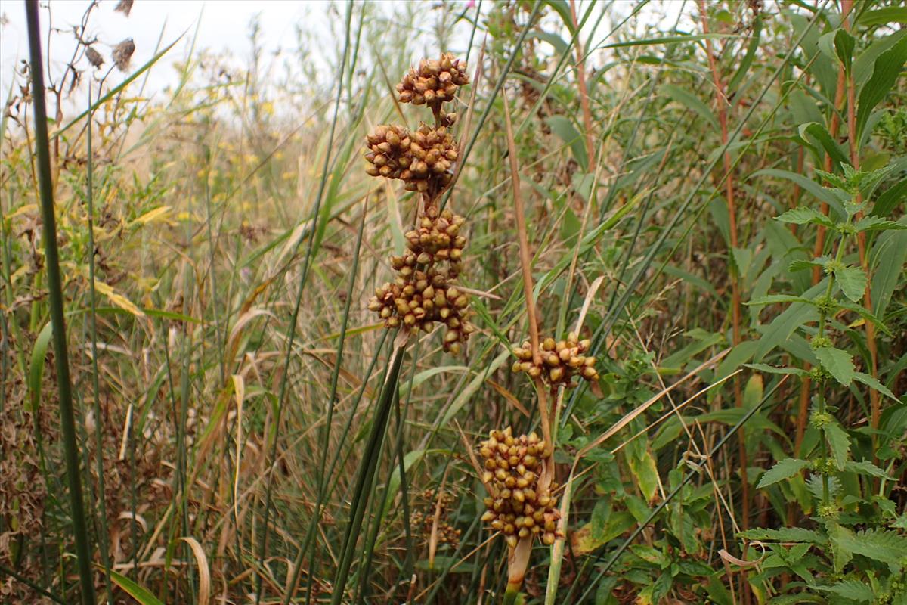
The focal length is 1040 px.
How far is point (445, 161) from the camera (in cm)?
30.6
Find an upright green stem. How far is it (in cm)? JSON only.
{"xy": [824, 382], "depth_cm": 39.0}
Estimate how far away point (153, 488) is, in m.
0.545
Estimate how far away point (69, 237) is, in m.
0.540
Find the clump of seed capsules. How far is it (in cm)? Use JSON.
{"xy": [434, 225], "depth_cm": 30.6}
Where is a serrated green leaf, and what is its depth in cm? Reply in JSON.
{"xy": [784, 535], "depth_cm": 38.8}
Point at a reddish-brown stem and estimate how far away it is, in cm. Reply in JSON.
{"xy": [862, 236], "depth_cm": 44.6}
